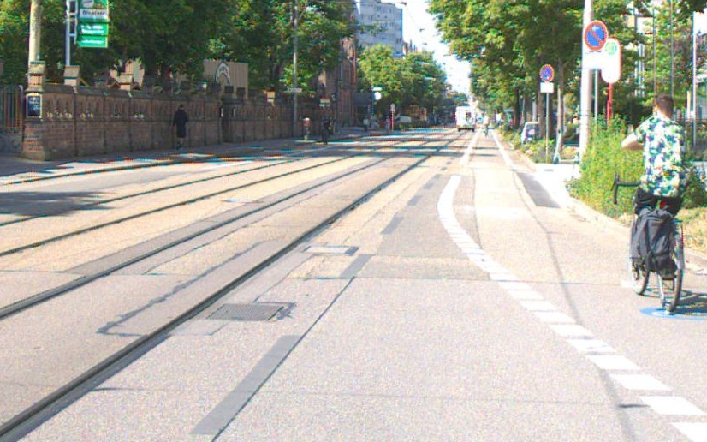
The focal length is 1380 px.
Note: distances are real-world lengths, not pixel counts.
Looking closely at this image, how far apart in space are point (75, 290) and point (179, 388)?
4639mm

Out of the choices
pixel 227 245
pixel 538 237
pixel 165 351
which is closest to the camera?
pixel 165 351

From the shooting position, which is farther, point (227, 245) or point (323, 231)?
point (323, 231)

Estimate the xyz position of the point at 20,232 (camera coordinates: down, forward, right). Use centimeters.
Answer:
(15, 1803, -432)

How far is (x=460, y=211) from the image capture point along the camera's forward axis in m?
22.8

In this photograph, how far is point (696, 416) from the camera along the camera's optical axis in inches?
279

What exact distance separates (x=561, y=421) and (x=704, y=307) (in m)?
4.94

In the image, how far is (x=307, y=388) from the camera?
7734mm

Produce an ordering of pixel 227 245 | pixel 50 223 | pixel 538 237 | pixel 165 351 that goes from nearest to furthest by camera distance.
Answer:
pixel 165 351 → pixel 227 245 → pixel 538 237 → pixel 50 223

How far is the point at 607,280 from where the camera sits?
13.3m

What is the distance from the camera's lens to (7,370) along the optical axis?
8.44 metres

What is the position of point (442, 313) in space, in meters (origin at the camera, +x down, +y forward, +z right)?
(0.67, 10.67, 0.68)

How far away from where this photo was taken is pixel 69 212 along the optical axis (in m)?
21.8

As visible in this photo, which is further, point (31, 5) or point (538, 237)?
point (31, 5)

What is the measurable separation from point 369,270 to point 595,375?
5.72m

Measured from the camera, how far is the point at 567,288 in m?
12.5

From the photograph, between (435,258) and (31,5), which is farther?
(31,5)

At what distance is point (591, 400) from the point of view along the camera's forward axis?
756 cm

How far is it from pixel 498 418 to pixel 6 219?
14464mm

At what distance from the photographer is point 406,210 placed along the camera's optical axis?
2243 centimetres

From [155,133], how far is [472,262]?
4239 centimetres

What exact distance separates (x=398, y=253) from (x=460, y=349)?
6.46 metres

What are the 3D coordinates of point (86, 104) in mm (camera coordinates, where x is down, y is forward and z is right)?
(-3736, 46545, -9052)
